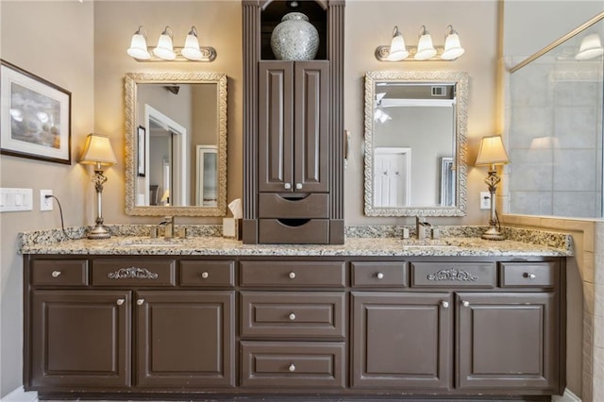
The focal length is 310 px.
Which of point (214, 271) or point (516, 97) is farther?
point (516, 97)

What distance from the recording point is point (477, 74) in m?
2.25

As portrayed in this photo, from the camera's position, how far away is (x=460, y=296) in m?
1.66

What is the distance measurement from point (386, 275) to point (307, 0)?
1810 mm

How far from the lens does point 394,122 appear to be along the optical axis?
2227 mm

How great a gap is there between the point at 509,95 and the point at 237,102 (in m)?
1.96

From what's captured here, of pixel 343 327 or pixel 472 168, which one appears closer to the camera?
pixel 343 327

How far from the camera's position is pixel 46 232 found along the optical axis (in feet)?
6.00

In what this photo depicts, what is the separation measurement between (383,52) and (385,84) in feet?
0.74

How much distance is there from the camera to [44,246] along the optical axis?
171 centimetres

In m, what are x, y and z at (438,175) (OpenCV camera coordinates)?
(0.99, -0.19, 2.24)

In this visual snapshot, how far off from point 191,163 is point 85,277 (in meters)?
0.97

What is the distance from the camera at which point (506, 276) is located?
5.41 ft

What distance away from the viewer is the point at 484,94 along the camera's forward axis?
2252 mm

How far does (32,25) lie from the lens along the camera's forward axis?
176 cm

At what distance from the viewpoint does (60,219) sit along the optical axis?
1981 mm

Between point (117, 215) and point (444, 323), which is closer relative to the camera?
point (444, 323)

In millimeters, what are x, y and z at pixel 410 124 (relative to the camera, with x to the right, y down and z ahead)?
(784, -558, 2234)

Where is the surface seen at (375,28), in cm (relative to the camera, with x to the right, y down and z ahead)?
(54, -126, 226)

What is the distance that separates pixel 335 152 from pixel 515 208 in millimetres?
1426

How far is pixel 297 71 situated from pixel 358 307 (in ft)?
4.58
